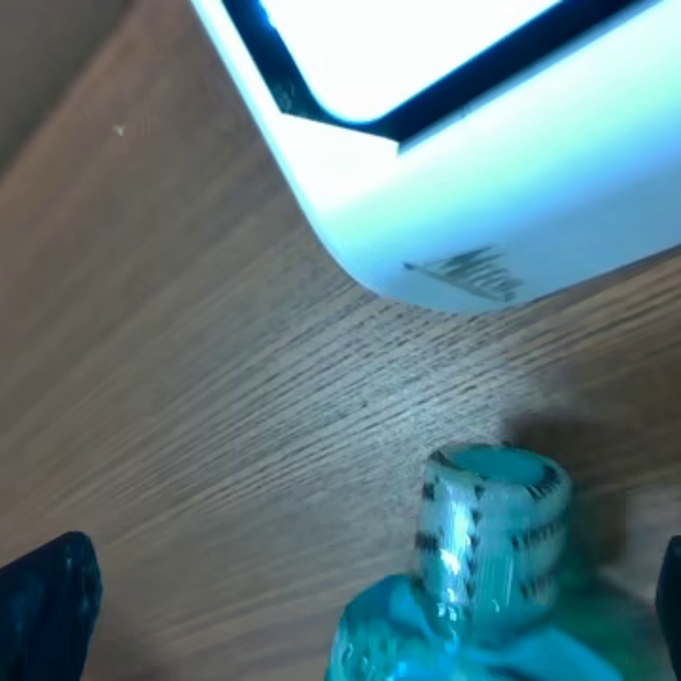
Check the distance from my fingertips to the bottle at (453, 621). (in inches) 1.7
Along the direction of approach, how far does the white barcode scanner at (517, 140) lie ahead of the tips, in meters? 0.019
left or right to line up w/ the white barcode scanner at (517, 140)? right
